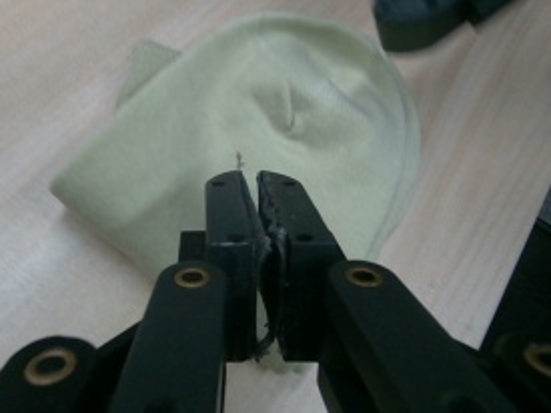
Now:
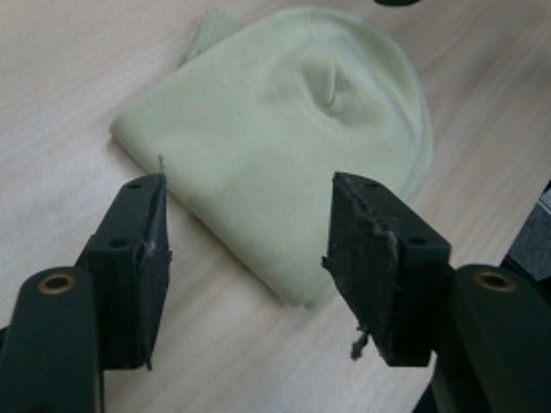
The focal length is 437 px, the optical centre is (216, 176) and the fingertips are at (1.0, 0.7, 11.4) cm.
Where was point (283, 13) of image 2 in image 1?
[227, 25]
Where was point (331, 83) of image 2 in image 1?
[287, 103]
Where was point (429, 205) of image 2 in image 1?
[425, 210]
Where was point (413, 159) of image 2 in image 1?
[398, 168]
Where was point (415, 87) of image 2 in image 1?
[388, 80]
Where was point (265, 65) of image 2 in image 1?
[214, 91]
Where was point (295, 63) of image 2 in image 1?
[244, 86]
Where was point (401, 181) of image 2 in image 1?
[386, 200]
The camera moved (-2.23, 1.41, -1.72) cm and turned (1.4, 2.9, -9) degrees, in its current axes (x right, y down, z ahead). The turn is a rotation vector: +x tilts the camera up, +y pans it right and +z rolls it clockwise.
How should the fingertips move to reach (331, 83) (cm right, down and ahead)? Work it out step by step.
Match in image 1: (287, 103)
Lens distortion: small
Corrected for the turn = (287, 103) rotated by (-1.4, -2.9, 9) degrees = (274, 125)
Shift in x = 274 - 331 = -57 px
Pixels from centre = 274 - 216 = 58 px
Depth = (focal length × move right - pixels from centre × move ahead) / shift = (437 × (-2.23) - 58 × (-1.72)) / (-57) = (-974.51 - (-99.76)) / (-57) = -874.75 / (-57) = 15.3 cm
Right of the camera = (x - centre x) × depth / focal length = (331 - 216) × 15.3 / 437 = 4.0 cm
Down from the camera = (y - centre y) × depth / focal length = (83 - 176) × 15.3 / 437 = -3.3 cm
From the fingertips = (right, down, depth) - fingertips = (4.0, -3.3, 15.3) - (1.0, 0.7, 11.4) = (3.0, -4.0, 3.9) cm
Between the fingers? no
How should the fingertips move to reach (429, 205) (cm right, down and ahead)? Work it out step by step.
Match in image 1: (425, 210)
Lens distortion: small
Corrected for the turn = (425, 210) rotated by (-1.4, -2.9, 9) degrees = (391, 250)
Shift in y = 250 - 205 = 45 px
Pixels from centre = 250 - 176 = 74 px
Depth = (focal length × move down - pixels from centre × move ahead) / shift = (437 × 1.41 - 74 × (-1.72)) / 45 = (616.17 - (-127.28)) / 45 = 743.45 / 45 = 16.5 cm
Right of the camera = (x - centre x) × depth / focal length = (429 - 216) × 16.5 / 437 = 8.0 cm
Down from the camera = (y - centre y) × depth / focal length = (205 - 176) × 16.5 / 437 = 1.1 cm
From the fingertips = (right, down, depth) - fingertips = (8.0, 1.1, 16.5) - (1.0, 0.7, 11.4) = (7.0, 0.4, 5.1) cm
Between the fingers? no
